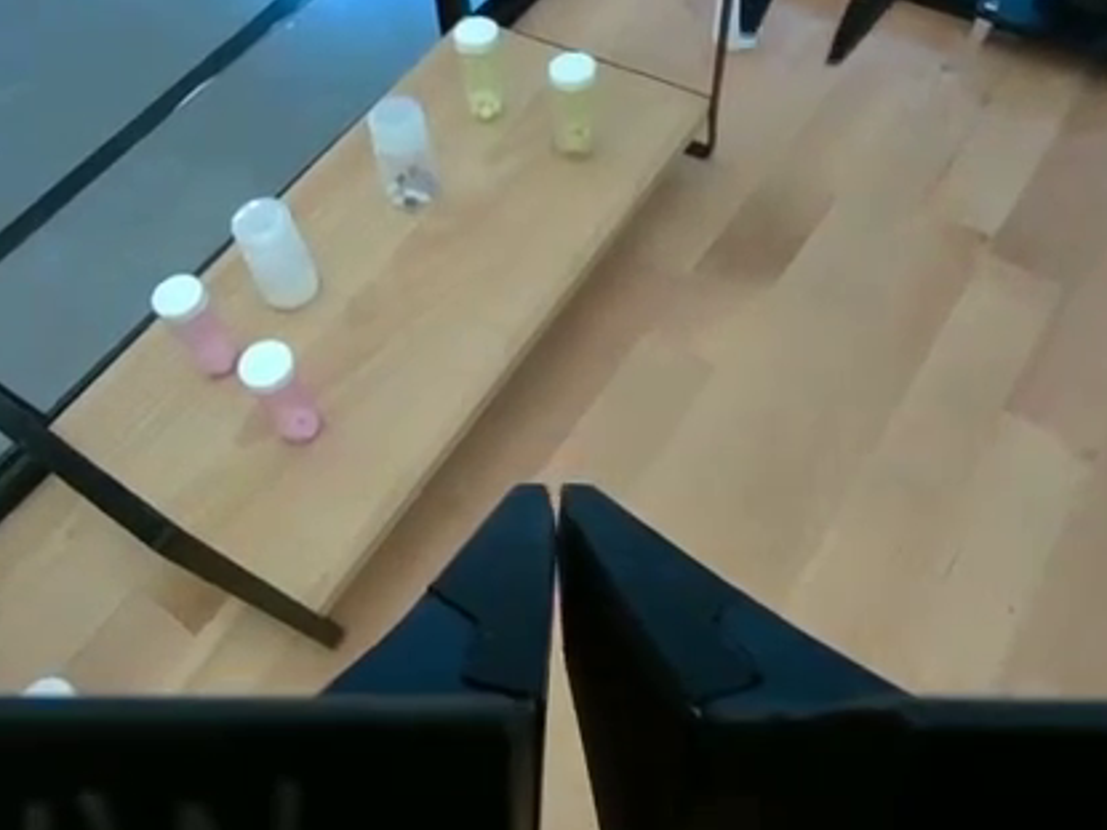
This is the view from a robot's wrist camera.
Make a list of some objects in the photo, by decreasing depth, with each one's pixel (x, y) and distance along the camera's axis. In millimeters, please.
- clear plastic container: [476, 38]; 517 mm
- clear plastic container: [406, 169]; 514 mm
- yellow bottle with white lid: [572, 73]; 496 mm
- clear plastic container: [276, 252]; 468 mm
- pink bottle with white lid: [182, 302]; 439 mm
- pink bottle with white lid: [268, 369]; 410 mm

